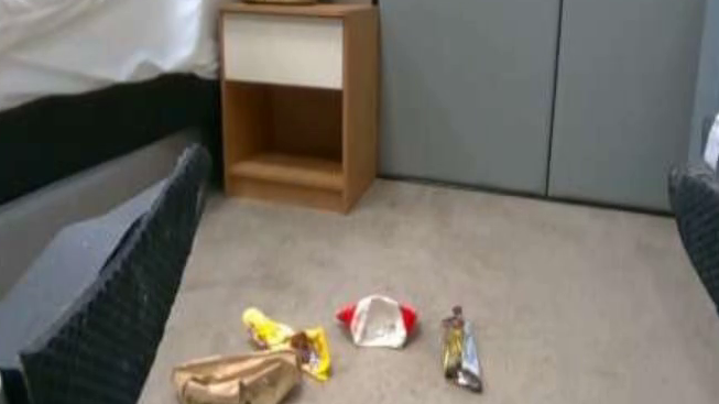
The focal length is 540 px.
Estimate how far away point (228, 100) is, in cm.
157.1
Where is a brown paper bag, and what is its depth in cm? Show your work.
Pixel: (255, 381)
Opposite edges: (176, 390), (300, 377)
Size in pixels = √((300 - 176)² + (390 - 377)²) = 125 px
True size ≈ 18.8 cm
Distance from the camera = focal length × true size / size in pixels = 540 × 18.8 / 125 = 81.2 cm
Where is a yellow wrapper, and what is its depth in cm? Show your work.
Pixel: (318, 356)
Opposite edges: (245, 312), (330, 359)
Size in pixels = √((330 - 245)² + (359 - 312)²) = 97 px
True size ≈ 18.1 cm
Distance from the camera = focal length × true size / size in pixels = 540 × 18.1 / 97 = 100.8 cm
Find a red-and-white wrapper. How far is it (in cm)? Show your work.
Pixel: (377, 320)
Opposite edges: (337, 318), (414, 323)
Size in pixels = √((414 - 337)² + (323 - 318)²) = 77 px
True size ≈ 14.7 cm
Distance from the camera = focal length × true size / size in pixels = 540 × 14.7 / 77 = 103.1 cm
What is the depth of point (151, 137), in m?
1.36
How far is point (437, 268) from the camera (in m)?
1.29
